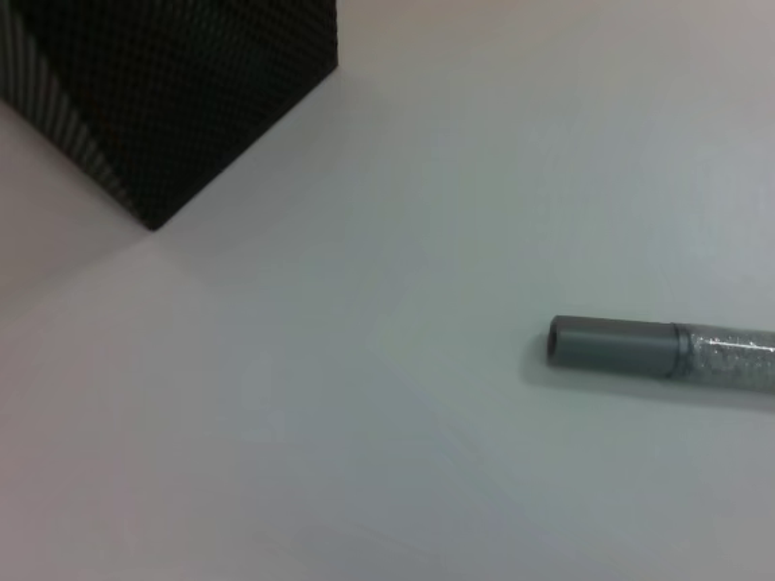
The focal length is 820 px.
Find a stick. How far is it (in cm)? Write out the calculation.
Position in the image: (701, 352)
Opposite edges: (702, 386), (708, 327)
Apparent size = sqrt((708 - 702)^2 + (386 - 327)^2) = 59 px
True size: about 1.5 cm
Distance = focal length * true size / apparent size = 820 * 1.5 / 59 = 20.8 cm
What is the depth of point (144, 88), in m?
0.169
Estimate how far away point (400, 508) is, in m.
0.199
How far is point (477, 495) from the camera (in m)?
0.201
